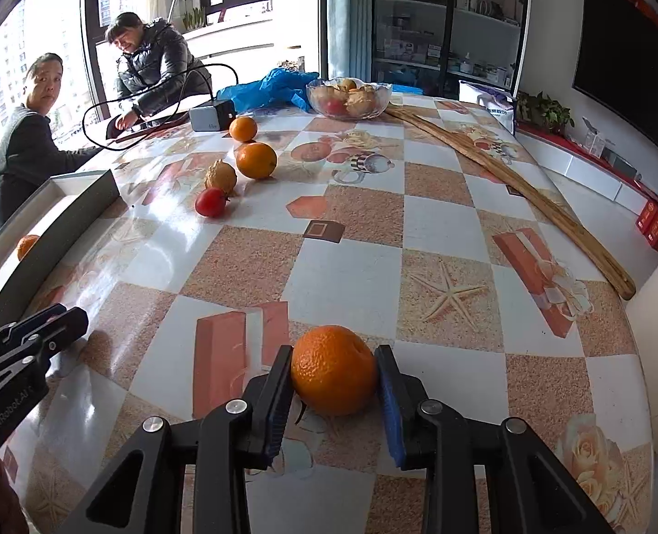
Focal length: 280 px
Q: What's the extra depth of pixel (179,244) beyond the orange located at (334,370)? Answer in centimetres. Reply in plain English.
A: About 9.1 cm further away.
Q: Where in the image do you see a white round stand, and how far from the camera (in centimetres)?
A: The camera can't see the white round stand from here.
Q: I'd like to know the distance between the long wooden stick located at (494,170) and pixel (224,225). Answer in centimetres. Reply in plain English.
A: Estimated: 26.0 cm.
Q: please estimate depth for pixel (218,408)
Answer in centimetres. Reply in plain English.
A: Pixel (218,408) sits about 7.1 cm away.
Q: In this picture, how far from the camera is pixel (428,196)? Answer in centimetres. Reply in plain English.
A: Maybe 21.7 cm.
